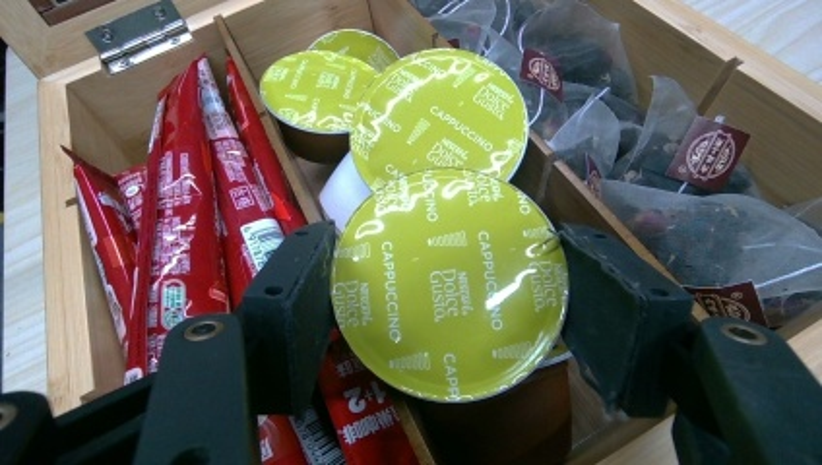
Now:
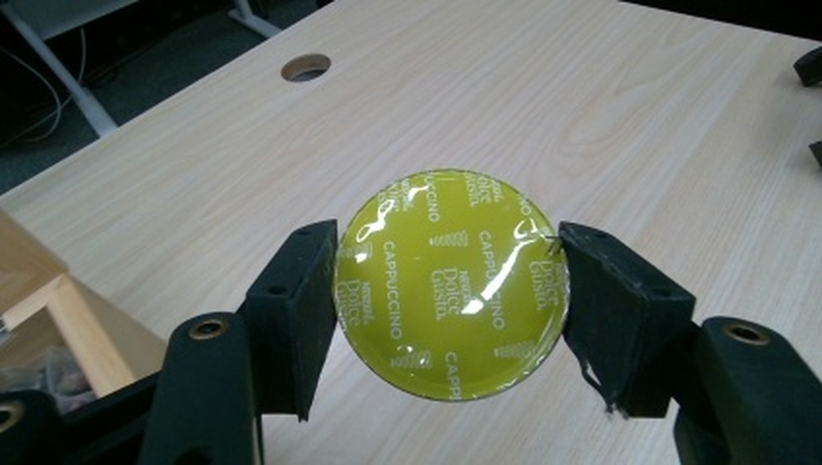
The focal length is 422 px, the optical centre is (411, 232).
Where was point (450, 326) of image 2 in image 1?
moved
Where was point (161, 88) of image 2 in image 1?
out of view
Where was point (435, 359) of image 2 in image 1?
moved
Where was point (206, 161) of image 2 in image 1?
out of view
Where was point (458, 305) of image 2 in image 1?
moved
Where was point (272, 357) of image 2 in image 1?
on the gripper
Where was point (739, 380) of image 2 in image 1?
on the gripper
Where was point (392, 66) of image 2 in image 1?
out of view
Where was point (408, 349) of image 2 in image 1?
moved
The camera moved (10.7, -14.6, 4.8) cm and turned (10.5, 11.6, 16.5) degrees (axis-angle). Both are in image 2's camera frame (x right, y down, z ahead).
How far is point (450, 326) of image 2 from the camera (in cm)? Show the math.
Match in image 1: it moved, so can't triangulate
Depth ~ 8.5 cm
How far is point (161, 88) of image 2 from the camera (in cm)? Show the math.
Match in image 1: out of view, so can't triangulate
Depth ~ 171.3 cm
